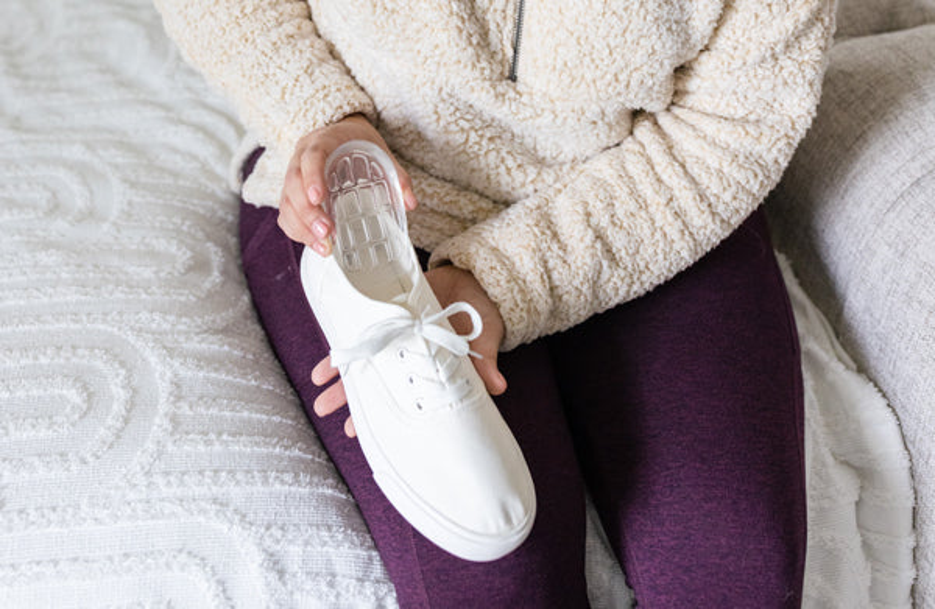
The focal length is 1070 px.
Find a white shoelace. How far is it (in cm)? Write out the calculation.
Position in the image: (421, 360)
Opposite edges: (332, 349), (479, 354)
Span in pixels = sqrt((479 - 332)^2 + (354 - 349)^2) = 147 px
Actual span ≈ 9.0 cm
Depth = focal length * actual span / span in pixels = 1070 * 9.0 / 147 = 65.5 cm
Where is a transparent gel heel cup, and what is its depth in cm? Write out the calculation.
Position in the image: (368, 218)
Opposite edges: (352, 140), (384, 298)
Span in pixels = sqrt((384 - 352)^2 + (298 - 140)^2) = 161 px
Actual span ≈ 10.6 cm
Depth = focal length * actual span / span in pixels = 1070 * 10.6 / 161 = 70.4 cm
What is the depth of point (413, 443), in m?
0.65
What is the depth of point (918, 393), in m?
0.75
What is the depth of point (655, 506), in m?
0.70
